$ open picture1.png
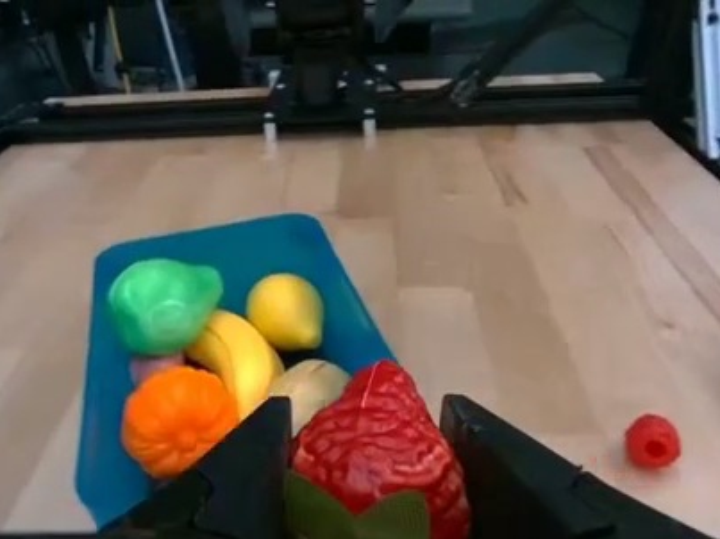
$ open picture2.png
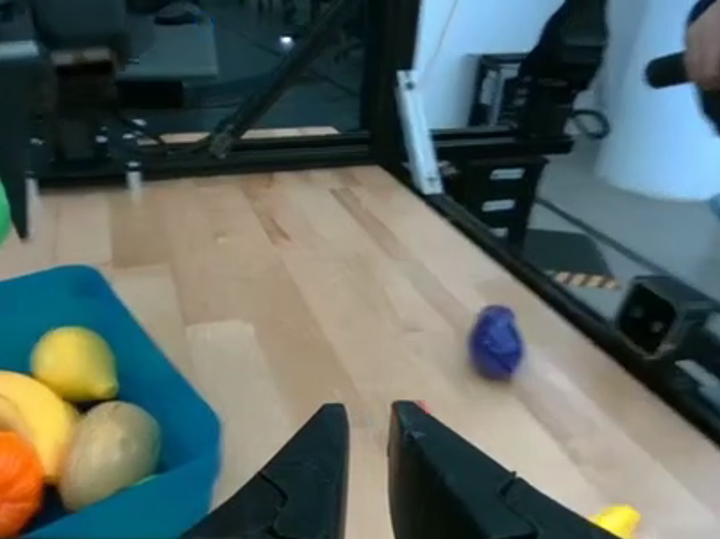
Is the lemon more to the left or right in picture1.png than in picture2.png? right
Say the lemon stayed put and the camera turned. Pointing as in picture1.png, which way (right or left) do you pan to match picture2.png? right
